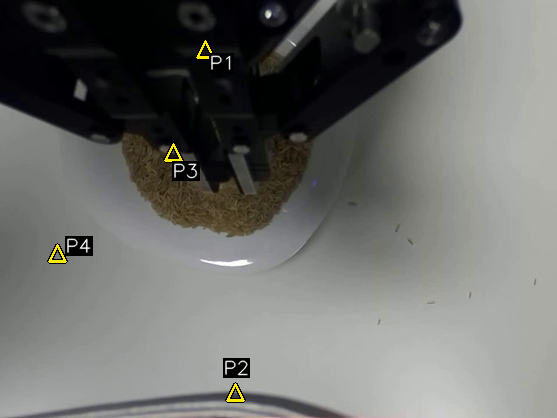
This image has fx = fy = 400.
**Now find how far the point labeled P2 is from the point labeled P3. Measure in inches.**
14.7in

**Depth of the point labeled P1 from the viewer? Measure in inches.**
3.2in

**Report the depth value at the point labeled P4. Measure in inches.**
15.1in

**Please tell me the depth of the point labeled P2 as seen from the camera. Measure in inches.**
17.1in

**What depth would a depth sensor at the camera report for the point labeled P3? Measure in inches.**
5.1in

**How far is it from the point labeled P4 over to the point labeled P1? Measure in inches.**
14.4in

